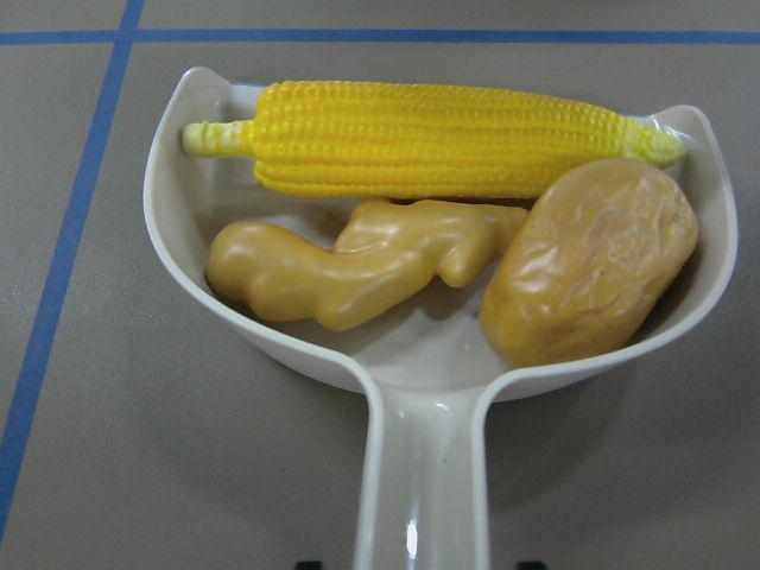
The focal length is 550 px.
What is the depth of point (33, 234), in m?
0.249
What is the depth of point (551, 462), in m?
0.206
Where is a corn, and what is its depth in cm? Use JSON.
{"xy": [347, 139], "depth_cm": 21.3}
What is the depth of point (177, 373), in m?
0.221
